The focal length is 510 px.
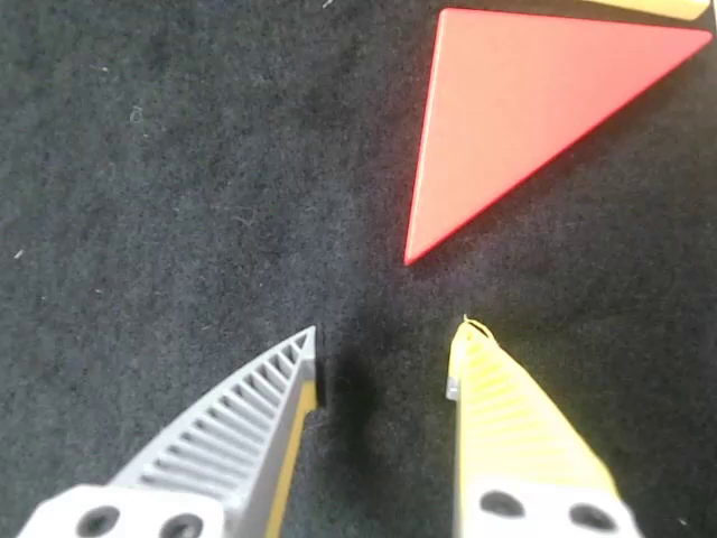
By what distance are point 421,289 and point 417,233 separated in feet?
0.06

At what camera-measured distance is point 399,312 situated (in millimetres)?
138

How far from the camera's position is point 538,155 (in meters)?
0.13

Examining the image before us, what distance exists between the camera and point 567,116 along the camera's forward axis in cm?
12.7

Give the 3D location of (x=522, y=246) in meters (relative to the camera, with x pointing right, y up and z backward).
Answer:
(0.047, 0.004, -0.135)

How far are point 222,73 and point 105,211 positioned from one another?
0.05m

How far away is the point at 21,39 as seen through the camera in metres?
0.16

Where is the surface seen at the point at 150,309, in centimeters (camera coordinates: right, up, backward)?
(-5.5, -1.3, -14.5)

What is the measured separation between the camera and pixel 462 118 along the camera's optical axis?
129mm

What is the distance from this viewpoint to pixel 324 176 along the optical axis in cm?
14.3

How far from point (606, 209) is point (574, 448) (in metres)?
0.07

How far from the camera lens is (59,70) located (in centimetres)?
15.3

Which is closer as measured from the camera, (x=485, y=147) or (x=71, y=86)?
(x=485, y=147)

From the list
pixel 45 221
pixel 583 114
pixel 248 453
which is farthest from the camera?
pixel 45 221

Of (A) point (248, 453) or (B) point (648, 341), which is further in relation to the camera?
(B) point (648, 341)

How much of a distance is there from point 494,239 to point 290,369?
6.5 cm

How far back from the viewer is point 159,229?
0.480ft

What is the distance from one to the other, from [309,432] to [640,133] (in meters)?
0.12

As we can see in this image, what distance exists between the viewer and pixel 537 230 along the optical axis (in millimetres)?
135

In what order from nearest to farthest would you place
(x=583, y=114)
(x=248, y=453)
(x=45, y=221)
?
(x=248, y=453) → (x=583, y=114) → (x=45, y=221)

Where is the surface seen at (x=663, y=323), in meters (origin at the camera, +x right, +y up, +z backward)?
(0.081, -0.015, -0.130)

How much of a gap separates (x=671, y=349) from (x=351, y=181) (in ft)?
0.31
